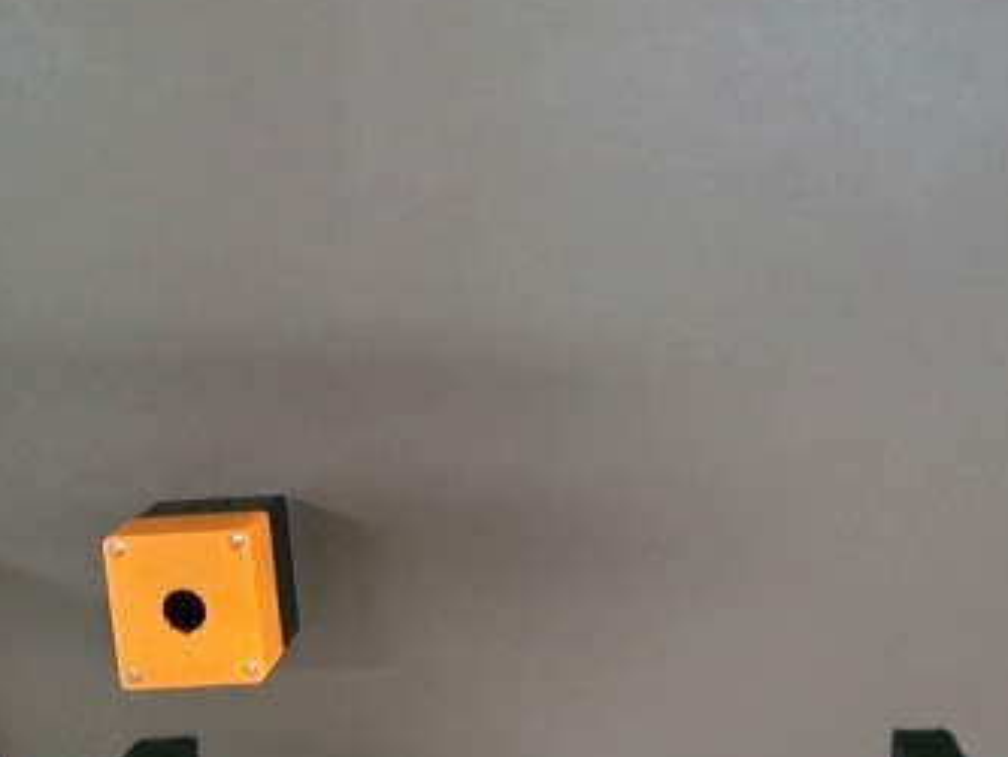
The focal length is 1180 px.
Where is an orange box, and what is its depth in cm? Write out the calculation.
Location: (204, 567)
Edge pixels: (111, 603), (292, 584)
Size in pixels = √((292 − 111)² + (603 − 584)²) = 182 px
True size ≈ 8.6 cm
Distance = focal length × true size ÷ size in pixels = 1180 × 8.6 ÷ 182 = 55.8 cm
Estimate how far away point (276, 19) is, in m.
0.591
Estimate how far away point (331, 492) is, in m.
0.623
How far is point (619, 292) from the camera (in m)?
0.607
